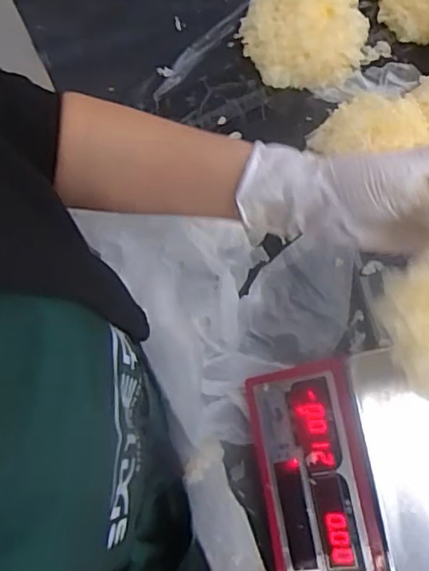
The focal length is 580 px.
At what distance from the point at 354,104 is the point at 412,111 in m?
0.06

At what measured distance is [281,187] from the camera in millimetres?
355

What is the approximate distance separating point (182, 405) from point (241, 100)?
32.5 centimetres

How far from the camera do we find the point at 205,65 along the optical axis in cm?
63.3

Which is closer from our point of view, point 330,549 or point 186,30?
point 330,549

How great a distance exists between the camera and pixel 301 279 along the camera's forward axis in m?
0.57

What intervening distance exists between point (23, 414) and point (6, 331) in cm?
3.5

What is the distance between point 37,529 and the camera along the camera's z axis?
27.5cm

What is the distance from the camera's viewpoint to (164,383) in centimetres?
54.8

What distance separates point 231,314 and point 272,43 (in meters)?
0.29

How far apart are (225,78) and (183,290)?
0.828 feet

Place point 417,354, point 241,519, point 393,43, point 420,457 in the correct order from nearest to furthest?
point 417,354
point 420,457
point 241,519
point 393,43

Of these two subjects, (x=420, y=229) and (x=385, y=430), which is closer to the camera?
(x=420, y=229)

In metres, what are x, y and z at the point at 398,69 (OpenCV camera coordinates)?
(0.207, -0.244, 0.601)

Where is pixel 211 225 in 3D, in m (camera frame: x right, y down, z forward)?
(0.000, -0.060, 0.546)

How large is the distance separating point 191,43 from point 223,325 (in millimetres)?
328

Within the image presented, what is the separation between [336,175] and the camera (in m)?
0.34

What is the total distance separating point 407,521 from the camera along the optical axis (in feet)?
1.42

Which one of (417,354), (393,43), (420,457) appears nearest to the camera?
(417,354)

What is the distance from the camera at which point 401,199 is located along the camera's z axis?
0.32 meters

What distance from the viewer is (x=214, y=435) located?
0.55 m

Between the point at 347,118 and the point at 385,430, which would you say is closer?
the point at 385,430

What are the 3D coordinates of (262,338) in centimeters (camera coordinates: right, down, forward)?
(4.9, 4.8, 56.0)
